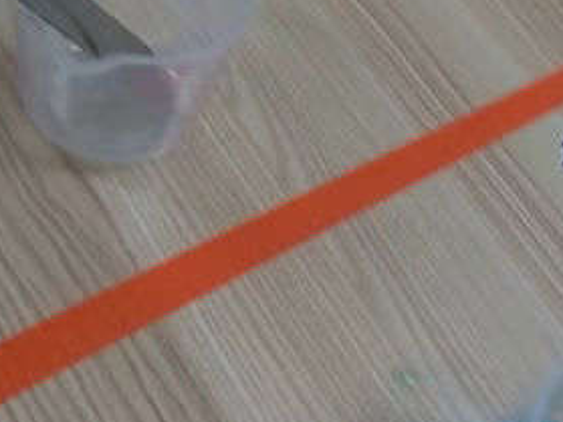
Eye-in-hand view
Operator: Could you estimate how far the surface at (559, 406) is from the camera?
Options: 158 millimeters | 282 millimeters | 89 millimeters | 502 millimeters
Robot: 282 millimeters
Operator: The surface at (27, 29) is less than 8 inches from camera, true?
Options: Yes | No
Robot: No
